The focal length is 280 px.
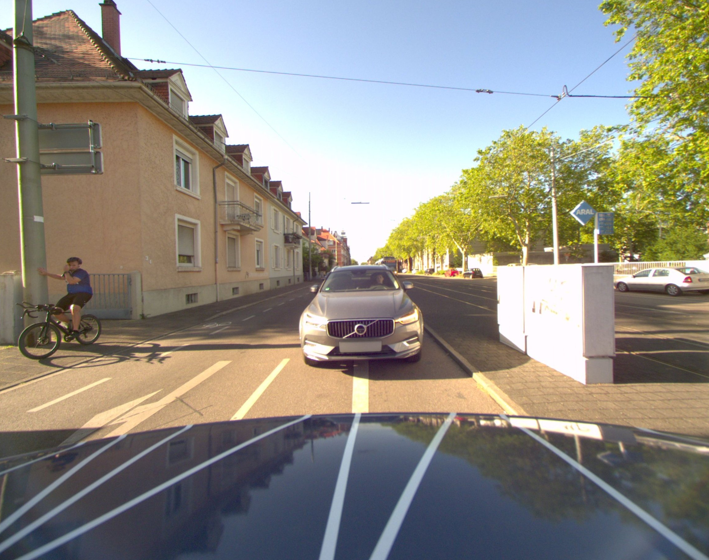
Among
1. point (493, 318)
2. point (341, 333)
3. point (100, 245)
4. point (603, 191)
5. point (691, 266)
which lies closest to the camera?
point (341, 333)

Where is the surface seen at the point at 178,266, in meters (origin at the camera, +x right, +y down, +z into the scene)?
(-7.22, -0.57, 11.63)

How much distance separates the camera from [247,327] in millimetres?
8900

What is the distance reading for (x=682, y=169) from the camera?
1215cm

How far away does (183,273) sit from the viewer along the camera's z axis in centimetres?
1140

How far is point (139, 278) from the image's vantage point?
30.8 ft

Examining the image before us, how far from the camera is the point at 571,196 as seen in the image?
80.9 ft

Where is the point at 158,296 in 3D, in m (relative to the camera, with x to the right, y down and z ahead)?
(-6.97, 0.57, 10.10)

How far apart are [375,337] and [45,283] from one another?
7229 millimetres

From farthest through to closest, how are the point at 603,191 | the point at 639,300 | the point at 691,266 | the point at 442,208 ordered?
the point at 442,208 → the point at 603,191 → the point at 691,266 → the point at 639,300

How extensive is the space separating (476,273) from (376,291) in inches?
1450

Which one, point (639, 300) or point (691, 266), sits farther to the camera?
point (691, 266)

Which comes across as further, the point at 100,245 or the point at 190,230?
the point at 190,230

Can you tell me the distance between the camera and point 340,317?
4.16m

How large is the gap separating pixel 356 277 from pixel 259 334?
3.80 meters

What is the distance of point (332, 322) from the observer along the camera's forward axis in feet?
13.2

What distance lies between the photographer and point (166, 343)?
7.22m

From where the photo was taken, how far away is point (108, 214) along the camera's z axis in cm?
926

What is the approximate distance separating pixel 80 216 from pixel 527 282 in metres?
12.8

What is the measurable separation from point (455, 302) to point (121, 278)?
12.1 m

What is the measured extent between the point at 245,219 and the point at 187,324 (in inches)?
299

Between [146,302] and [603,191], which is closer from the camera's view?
[146,302]

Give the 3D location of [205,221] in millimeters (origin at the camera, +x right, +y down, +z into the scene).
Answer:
(-6985, -2746, 13239)
